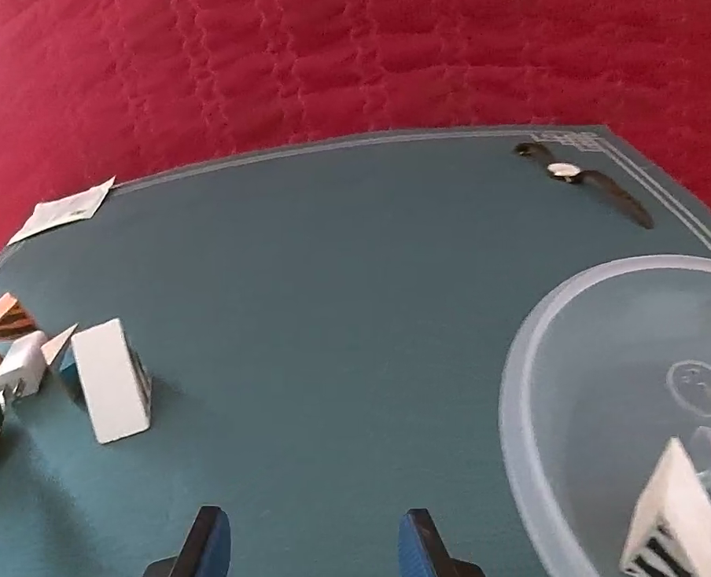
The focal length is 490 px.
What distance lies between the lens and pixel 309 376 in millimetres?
231

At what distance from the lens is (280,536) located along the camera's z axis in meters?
0.159

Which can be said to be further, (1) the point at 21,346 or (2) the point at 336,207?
(2) the point at 336,207

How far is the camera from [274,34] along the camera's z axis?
0.530 meters

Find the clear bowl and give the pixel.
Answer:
(560, 348)

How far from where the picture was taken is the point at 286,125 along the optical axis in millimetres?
584

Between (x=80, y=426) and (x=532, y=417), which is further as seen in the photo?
(x=80, y=426)

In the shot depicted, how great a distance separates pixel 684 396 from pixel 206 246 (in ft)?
1.130

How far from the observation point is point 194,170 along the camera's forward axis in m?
0.574

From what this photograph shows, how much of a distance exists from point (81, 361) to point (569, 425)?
23.3 centimetres

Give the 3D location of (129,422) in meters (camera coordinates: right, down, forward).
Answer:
(-0.111, 0.063, 0.214)

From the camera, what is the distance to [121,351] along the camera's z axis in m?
0.222

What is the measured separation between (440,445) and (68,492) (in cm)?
17.4

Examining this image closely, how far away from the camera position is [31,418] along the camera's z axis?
0.767 ft

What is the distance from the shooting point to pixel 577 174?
0.387 metres

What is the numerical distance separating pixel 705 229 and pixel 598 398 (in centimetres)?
23.8

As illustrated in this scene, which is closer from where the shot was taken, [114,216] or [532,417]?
[532,417]

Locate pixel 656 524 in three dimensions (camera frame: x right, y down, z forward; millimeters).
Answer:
(89, 61, 108)
